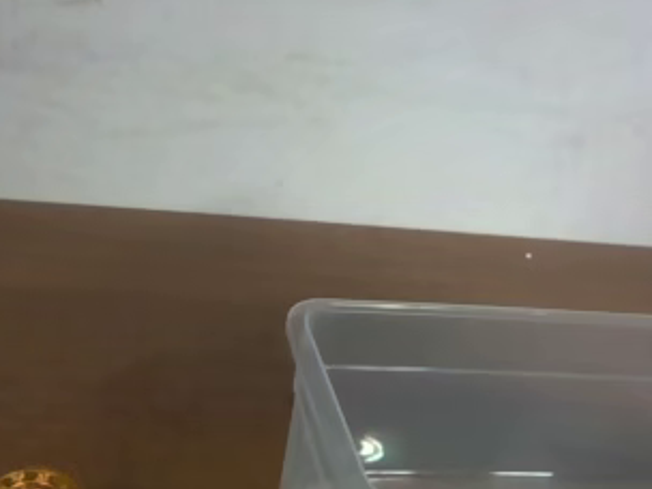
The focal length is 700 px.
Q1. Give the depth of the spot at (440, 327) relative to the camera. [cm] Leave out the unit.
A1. 33.3

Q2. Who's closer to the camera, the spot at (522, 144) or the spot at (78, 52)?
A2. spot at (78, 52)

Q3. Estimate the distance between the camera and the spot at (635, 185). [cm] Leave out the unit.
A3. 72.4

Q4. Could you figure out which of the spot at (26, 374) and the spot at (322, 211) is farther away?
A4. spot at (322, 211)

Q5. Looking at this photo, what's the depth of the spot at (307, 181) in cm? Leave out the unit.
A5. 64.2

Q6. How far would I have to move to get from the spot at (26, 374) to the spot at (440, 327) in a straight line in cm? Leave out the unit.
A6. 23.0

